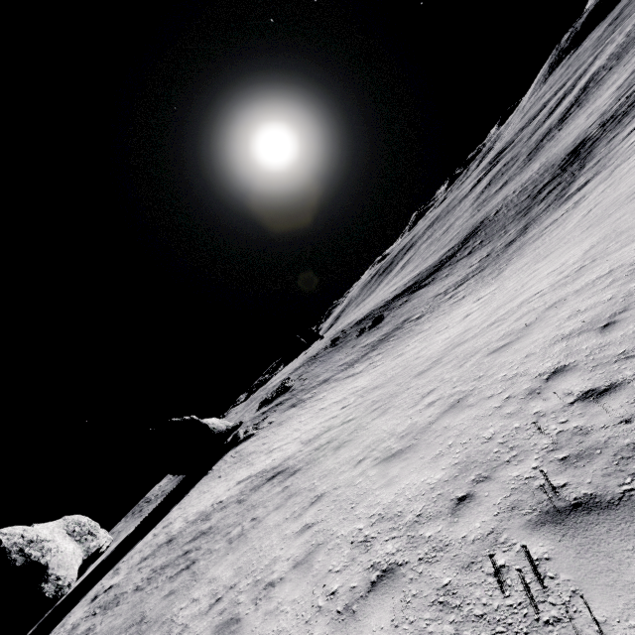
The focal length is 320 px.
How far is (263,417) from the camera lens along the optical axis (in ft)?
107

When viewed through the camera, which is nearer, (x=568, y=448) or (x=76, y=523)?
(x=568, y=448)

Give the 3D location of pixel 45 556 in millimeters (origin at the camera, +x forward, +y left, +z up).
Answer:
(21531, 18470, -16182)

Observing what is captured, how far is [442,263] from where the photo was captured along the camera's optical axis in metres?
44.5

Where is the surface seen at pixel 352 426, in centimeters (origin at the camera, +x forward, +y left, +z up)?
(1211, -134, -414)

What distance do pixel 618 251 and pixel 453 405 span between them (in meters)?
6.50

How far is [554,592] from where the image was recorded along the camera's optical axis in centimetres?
265

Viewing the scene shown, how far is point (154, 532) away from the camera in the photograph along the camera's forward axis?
1942 centimetres

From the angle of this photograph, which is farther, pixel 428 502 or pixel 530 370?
pixel 530 370

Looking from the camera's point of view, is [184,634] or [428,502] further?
[184,634]

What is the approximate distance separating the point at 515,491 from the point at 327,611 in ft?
9.26

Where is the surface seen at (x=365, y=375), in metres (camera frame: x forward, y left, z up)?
(22.72, -3.44, -4.15)

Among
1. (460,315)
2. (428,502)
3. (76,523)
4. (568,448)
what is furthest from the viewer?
(76,523)

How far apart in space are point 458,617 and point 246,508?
412 inches

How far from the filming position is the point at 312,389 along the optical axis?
31.1 meters

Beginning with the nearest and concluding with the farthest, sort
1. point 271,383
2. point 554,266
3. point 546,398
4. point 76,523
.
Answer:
1. point 546,398
2. point 554,266
3. point 76,523
4. point 271,383

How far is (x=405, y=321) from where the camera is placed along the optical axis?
33219mm

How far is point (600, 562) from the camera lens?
2.63m

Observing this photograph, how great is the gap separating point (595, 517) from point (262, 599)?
5.25 metres

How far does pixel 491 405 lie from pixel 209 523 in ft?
42.1

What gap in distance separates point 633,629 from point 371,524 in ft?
11.4

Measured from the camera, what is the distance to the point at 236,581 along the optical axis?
6.82m

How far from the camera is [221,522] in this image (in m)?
12.3
